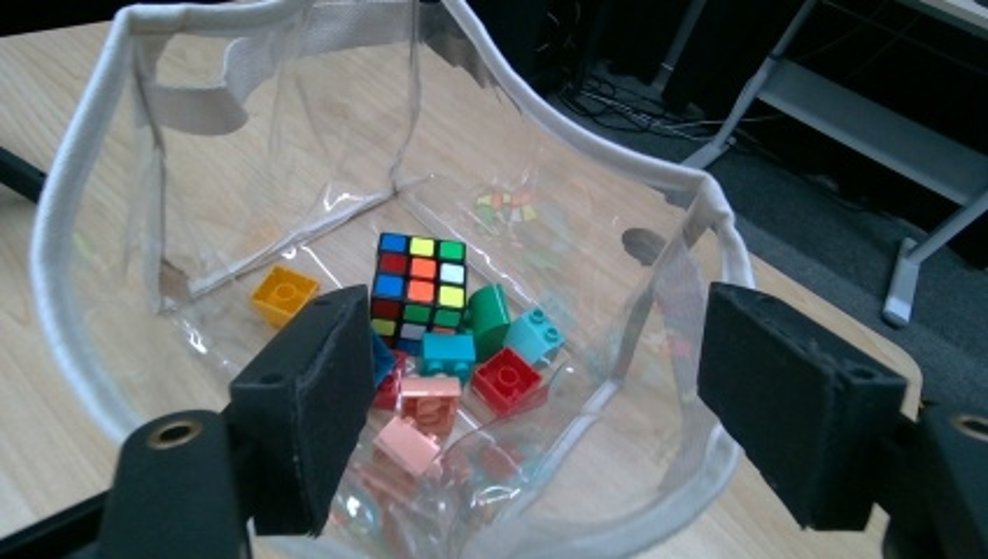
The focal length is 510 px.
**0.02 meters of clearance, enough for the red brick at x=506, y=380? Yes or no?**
no

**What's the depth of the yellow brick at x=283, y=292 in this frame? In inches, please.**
The range from the camera to the yellow brick at x=283, y=292 is 12.7 inches.

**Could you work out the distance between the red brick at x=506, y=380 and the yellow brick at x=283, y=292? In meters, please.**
Measured in 3D, the distance from the red brick at x=506, y=380 to the yellow brick at x=283, y=292 is 0.153 meters.

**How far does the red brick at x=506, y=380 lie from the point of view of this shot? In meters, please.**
The camera is separated from the red brick at x=506, y=380 by 0.324 meters.

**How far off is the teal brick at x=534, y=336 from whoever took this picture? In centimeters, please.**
The depth of the teal brick at x=534, y=336 is 33.0 centimeters.

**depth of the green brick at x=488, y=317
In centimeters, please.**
The distance between the lens and the green brick at x=488, y=317 is 31.6 centimeters.

